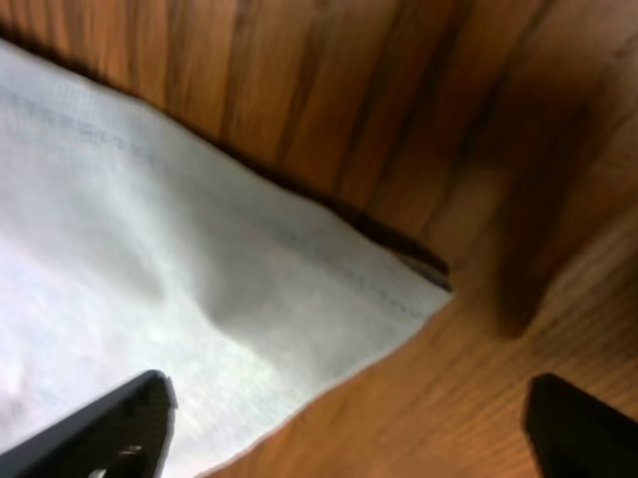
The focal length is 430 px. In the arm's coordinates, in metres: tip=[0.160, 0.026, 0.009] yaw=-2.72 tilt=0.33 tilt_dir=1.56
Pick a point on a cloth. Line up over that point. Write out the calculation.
Cloth: at (126, 259)
Where the gripper would land: (359, 323)
Gap right in the image ~ -0.059 m
Gap up in the image ~ 0.012 m
Image right, in the arm's axes = (cos(yaw), sin(yaw)) = (cos(-2.72), sin(-2.72)) = (-0.912, -0.409)
Image up, in the arm's axes = (-sin(yaw), cos(yaw)) = (0.409, -0.912)
Move = gap right * image right + gap up * image up = -0.059 * (-0.912, -0.409) + 0.012 * (0.409, -0.912) = (0.059, 0.013) m
Target = tip + move = (0.160, 0.026) + (0.059, 0.013) = (0.219, 0.039) m
Distance to move = sqrt(0.059**2 + 0.013**2) = 0.060 m
Already lined up (within 0.02 m)? 0.060 >= 0.02, so no
